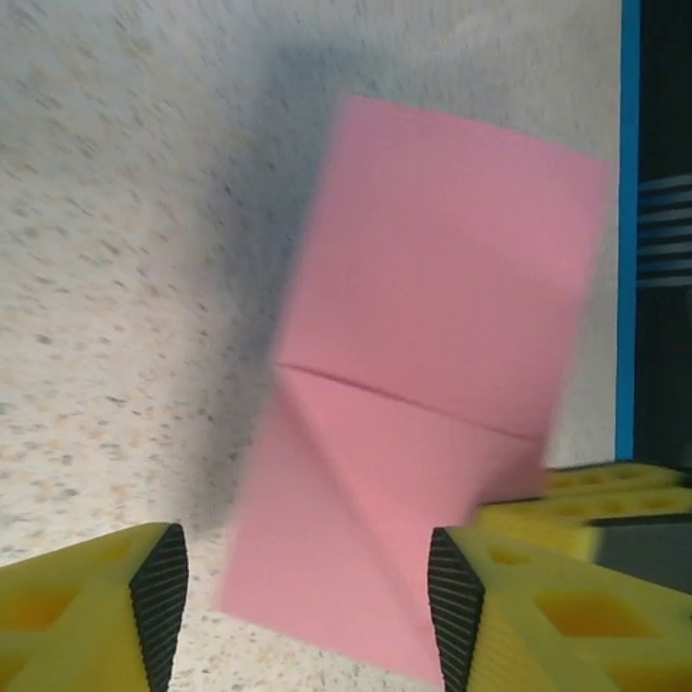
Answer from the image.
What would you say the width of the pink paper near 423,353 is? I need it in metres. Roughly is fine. 0.09 meters.
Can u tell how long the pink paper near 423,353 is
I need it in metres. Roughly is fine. 0.19 meters.
